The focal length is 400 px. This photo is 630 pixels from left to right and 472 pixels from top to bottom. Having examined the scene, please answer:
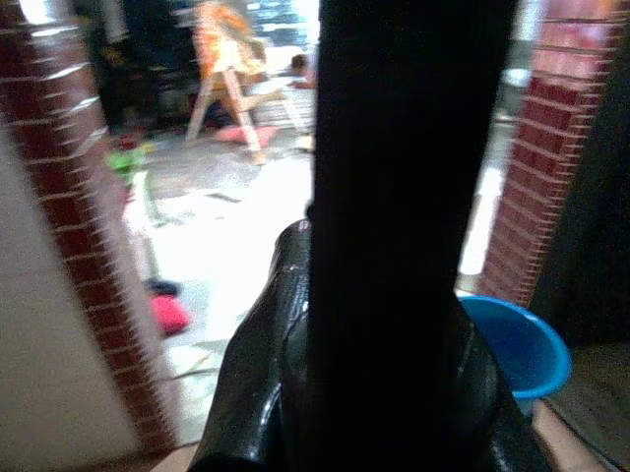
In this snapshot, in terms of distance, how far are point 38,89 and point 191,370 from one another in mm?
787

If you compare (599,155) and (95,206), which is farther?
(599,155)

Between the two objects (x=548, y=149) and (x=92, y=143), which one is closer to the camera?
(x=92, y=143)

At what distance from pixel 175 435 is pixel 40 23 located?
804 millimetres

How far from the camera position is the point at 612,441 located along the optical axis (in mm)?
871

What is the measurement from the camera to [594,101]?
2.474 feet

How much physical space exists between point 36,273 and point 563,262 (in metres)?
1.065

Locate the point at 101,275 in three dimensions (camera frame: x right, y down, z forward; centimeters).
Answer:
(-33.7, 6.8, 63.1)

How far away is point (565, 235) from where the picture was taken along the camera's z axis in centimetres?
90.6

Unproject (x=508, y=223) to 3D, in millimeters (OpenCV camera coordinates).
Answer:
(477, -22, 995)

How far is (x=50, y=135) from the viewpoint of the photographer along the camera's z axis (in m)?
0.517

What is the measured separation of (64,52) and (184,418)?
792 mm

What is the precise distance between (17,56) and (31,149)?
0.112 meters

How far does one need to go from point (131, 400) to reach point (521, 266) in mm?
913

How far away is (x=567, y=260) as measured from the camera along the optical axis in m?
0.945

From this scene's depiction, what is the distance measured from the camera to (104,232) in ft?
1.996

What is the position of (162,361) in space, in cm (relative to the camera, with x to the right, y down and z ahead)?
(-33.8, 28.4, 88.2)

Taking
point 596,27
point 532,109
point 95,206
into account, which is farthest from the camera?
point 532,109

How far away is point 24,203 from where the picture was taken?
55.6cm

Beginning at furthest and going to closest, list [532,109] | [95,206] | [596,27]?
[532,109] > [596,27] > [95,206]

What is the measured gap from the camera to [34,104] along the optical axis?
0.498 metres

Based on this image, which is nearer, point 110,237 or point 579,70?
point 110,237

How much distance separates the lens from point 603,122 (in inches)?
30.70
